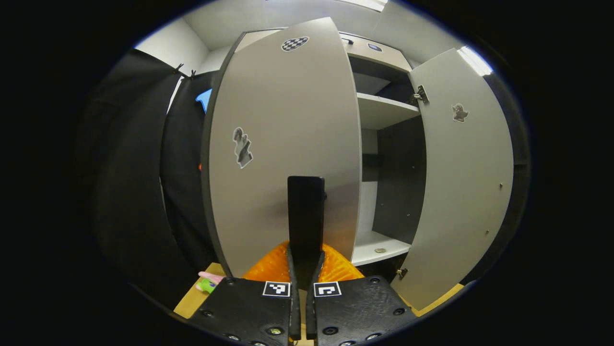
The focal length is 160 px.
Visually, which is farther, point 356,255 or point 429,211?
point 356,255

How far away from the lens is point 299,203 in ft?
0.413

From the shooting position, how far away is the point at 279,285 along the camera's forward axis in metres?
0.068

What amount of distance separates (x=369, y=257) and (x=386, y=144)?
41.4cm

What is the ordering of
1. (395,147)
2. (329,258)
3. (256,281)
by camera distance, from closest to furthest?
1. (256,281)
2. (329,258)
3. (395,147)

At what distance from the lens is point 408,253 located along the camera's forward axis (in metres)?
0.302

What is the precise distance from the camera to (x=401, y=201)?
391 millimetres

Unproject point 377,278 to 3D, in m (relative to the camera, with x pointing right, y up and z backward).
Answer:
(0.044, -0.071, -0.066)

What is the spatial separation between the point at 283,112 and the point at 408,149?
370 millimetres

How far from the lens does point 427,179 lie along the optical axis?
0.926ft

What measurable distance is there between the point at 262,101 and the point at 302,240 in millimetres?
195

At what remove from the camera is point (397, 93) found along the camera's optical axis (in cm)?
35.2

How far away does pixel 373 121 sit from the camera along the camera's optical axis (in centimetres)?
41.2

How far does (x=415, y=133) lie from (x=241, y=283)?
1.540 ft

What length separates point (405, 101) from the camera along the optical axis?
1.066 feet

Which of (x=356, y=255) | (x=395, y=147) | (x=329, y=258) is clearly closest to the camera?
(x=329, y=258)

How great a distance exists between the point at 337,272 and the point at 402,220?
0.400 metres

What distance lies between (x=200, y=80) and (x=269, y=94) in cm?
87.5

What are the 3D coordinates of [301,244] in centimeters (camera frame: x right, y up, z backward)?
(-0.3, -7.0, -12.4)

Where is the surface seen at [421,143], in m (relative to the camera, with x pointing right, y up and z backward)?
(0.297, 0.091, -0.302)

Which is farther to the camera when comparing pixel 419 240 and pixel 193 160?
pixel 193 160

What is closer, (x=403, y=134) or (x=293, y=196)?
(x=293, y=196)

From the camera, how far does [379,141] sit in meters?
0.525
